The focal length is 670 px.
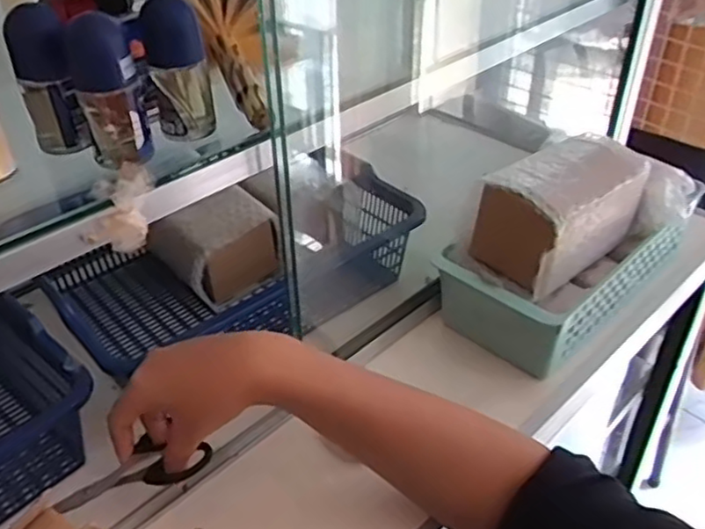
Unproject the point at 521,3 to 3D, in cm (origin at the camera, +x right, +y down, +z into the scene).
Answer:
(45.9, -70.9, 181.6)

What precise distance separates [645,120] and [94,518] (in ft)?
5.61

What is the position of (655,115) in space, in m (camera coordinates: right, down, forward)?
(0.797, -0.392, 1.763)

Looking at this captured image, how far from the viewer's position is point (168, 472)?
47.5cm

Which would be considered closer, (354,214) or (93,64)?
(93,64)

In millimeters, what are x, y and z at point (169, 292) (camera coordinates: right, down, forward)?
(-193, 29, 707)

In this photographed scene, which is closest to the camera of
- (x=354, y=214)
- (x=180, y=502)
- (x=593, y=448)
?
(x=180, y=502)

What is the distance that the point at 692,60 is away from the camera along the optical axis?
167.3cm

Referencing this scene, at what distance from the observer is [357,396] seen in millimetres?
446

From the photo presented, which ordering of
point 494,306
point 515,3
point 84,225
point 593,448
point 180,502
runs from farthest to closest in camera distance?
1. point 515,3
2. point 593,448
3. point 494,306
4. point 180,502
5. point 84,225

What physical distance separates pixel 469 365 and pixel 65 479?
369 mm

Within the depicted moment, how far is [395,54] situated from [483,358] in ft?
5.44

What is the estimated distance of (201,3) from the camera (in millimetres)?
509

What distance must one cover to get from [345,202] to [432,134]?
34.8 centimetres

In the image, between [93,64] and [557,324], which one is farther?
[557,324]

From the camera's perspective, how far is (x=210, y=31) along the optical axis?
1.680 ft

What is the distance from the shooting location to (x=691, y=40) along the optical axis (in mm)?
1633

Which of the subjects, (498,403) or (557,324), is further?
(498,403)

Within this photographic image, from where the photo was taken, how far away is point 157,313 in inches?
27.04

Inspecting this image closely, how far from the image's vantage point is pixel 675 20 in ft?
5.46

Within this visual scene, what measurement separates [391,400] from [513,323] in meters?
0.17

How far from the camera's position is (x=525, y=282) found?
0.60m

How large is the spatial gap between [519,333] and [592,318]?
0.09 meters
